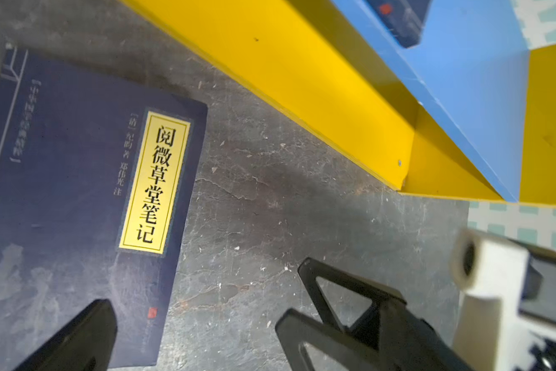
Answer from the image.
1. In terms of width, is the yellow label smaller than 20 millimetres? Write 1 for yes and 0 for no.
0
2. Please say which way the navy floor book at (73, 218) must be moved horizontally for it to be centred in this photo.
right
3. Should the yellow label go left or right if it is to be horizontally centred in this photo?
right
